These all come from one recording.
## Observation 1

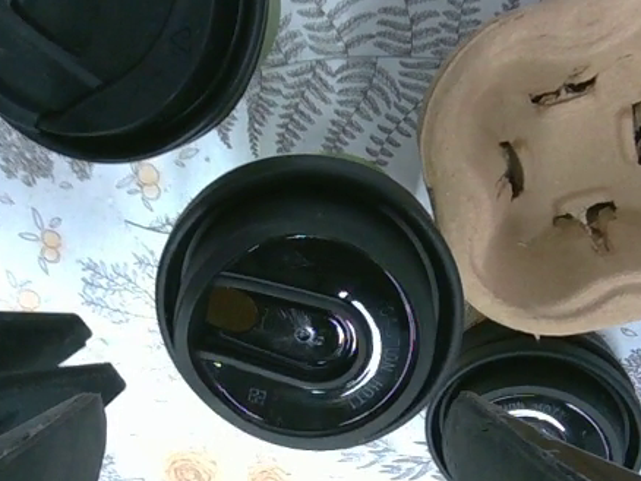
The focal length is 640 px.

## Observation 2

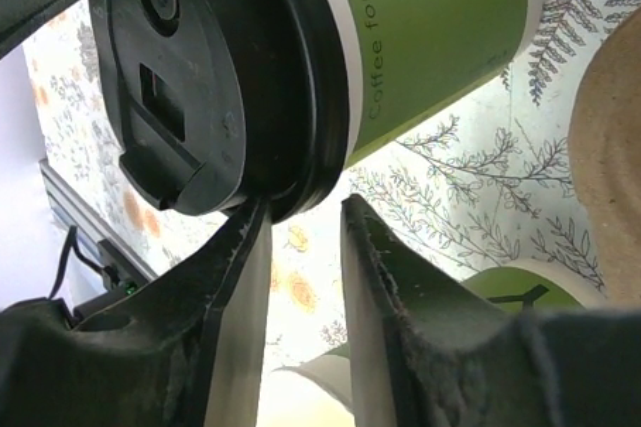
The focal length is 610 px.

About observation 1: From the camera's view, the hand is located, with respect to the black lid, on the right.
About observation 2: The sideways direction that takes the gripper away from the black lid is right.
